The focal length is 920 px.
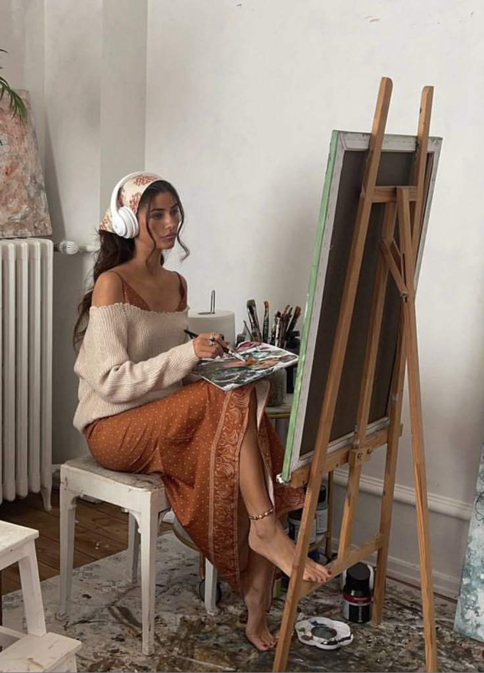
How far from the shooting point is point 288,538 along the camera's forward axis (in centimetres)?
229

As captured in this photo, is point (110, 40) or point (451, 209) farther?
point (110, 40)

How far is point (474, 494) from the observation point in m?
2.62

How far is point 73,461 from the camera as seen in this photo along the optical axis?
2.50 metres

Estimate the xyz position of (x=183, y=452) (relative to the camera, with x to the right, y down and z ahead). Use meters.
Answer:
(-0.15, 0.30, 2.38)

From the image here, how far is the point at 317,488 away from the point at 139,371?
583 mm

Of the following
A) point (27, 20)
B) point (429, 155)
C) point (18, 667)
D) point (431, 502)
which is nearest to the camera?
point (18, 667)

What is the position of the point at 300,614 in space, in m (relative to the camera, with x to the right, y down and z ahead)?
(0.16, 0.78, 2.57)

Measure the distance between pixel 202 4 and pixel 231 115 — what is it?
0.39 meters

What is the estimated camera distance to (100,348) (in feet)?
7.77

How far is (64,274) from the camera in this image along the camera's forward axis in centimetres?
341

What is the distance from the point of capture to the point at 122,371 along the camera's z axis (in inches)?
92.4

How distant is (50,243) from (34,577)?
1.48 meters

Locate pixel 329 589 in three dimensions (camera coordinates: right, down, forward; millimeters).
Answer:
(262, 757, 2744)

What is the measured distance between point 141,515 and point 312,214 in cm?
112

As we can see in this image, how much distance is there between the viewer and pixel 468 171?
2578 mm

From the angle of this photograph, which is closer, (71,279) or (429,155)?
(429,155)

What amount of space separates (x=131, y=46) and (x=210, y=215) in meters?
0.66

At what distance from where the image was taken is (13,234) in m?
3.11

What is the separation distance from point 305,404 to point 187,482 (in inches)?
20.8

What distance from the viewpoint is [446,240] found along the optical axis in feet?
8.69

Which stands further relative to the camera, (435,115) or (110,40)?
(110,40)

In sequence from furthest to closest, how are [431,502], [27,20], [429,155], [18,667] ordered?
[27,20]
[431,502]
[429,155]
[18,667]
